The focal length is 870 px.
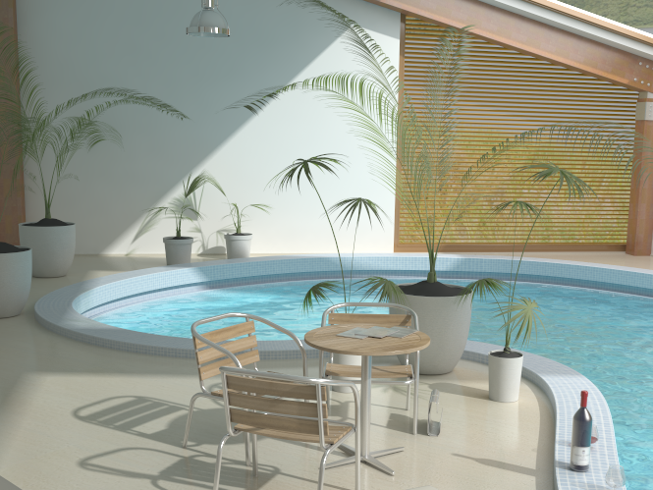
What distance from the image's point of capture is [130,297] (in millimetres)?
10706

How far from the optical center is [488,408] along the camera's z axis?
588 cm

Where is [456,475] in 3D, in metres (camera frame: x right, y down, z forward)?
(0.71, 1.26, 4.68)

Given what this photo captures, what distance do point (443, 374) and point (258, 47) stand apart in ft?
24.9

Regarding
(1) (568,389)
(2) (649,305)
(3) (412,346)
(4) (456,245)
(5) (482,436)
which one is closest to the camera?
(3) (412,346)

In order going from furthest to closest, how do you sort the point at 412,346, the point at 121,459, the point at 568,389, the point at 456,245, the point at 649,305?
1. the point at 456,245
2. the point at 649,305
3. the point at 568,389
4. the point at 121,459
5. the point at 412,346

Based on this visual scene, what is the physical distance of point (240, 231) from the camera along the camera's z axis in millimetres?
12774

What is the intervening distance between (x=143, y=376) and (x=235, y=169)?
22.5 ft

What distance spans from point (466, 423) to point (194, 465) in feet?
5.89

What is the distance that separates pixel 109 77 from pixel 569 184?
8695mm

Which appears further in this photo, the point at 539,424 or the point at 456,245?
the point at 456,245

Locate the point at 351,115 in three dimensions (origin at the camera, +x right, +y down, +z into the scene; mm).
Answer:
(379, -1954, 13297)

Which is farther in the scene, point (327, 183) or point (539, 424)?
point (327, 183)

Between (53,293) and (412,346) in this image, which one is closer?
(412,346)

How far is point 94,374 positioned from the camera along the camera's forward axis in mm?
6625

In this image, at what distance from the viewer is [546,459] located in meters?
4.93

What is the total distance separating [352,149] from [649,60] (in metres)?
4.94

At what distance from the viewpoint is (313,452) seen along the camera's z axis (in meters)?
5.02

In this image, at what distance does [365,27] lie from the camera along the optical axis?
13.2 meters

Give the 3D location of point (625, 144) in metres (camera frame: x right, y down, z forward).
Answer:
(5.06, -1.70, 14.59)

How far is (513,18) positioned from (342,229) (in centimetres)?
410

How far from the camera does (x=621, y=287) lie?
12.0 m

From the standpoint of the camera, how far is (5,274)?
841cm
